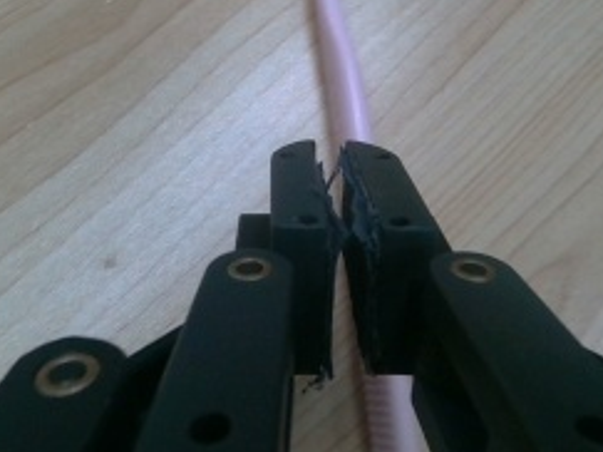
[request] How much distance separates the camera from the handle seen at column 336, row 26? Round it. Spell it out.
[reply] fourteen centimetres
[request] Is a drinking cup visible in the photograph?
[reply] No, there is no drinking cup visible in the photograph.
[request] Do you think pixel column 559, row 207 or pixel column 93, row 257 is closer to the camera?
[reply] pixel column 93, row 257
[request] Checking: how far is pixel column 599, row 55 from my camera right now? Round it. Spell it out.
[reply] sixteen centimetres
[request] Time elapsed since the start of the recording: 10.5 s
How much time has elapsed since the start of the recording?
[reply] The time elapsed since the start of the recording is 10.5 seconds.
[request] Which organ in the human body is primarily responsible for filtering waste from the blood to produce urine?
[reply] The kidney
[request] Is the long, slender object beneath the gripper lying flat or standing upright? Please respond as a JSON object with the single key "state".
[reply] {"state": "lying flat"}
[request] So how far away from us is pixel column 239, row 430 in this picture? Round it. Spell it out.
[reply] five centimetres
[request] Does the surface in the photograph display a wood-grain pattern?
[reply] Yes, the surface displays a wood-grain pattern.
